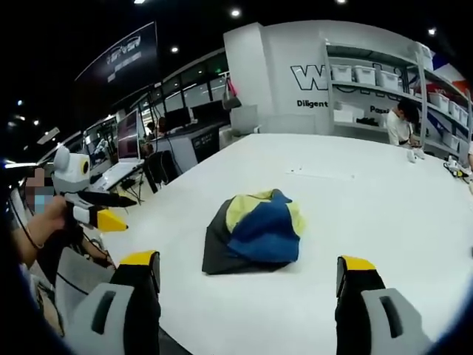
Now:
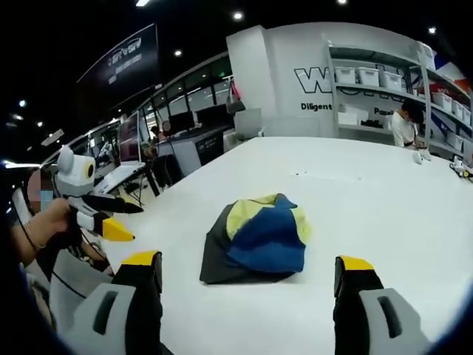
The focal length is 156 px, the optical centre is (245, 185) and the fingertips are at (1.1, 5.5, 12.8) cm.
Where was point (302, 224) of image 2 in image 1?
[297, 218]
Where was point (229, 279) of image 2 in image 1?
[230, 269]
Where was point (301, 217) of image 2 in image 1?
[296, 211]
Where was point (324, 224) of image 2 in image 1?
[317, 218]
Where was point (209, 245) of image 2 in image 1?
[209, 238]
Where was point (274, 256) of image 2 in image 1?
[271, 247]
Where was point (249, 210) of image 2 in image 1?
[247, 205]
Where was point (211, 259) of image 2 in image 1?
[212, 251]
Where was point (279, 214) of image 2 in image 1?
[276, 209]
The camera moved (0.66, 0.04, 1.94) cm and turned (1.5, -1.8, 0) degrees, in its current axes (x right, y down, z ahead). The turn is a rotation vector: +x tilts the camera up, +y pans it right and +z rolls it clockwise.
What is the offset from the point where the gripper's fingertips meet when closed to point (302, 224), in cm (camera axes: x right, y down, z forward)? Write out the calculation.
In image 1: (297, 218)
Lens distortion: small
Corrected for the turn = (297, 218) rotated by (-1.5, 1.8, 0) degrees = (303, 223)
Parallax in x = 303 − 302 = 1 px, too small to triangulate
Depth by eye ≈ 25.0 cm
Right of the camera ≈ 9.9 cm
Down from the camera ≈ 6.8 cm
From the fingertips = (right, down, depth) − fingertips = (9.9, 6.8, 25.0) − (1.1, 5.5, 12.8) = (8.8, 1.3, 12.2) cm
Is that point where the fingertips would close? no
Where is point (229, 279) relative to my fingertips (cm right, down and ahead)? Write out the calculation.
In image 1: (230, 269)
Lens distortion: too large to triangulate
Depth by eye ≈ 22.7 cm
Right of the camera ≈ -2.7 cm
Down from the camera ≈ 16.0 cm
From the fingertips = (right, down, depth) − fingertips = (-2.7, 16.0, 22.7) − (1.1, 5.5, 12.8) = (-3.8, 10.5, 9.9) cm
Is that point where the fingertips would close? no
